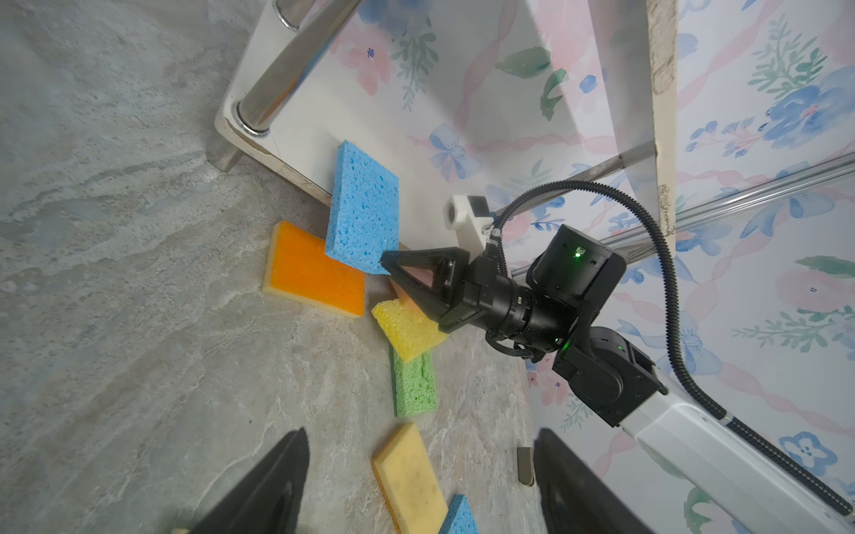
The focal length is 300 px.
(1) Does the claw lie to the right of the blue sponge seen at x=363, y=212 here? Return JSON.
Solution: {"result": true}
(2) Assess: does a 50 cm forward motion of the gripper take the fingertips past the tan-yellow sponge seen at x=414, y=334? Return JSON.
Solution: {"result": true}
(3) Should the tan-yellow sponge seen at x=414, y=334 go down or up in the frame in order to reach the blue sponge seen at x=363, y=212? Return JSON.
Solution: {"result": "up"}
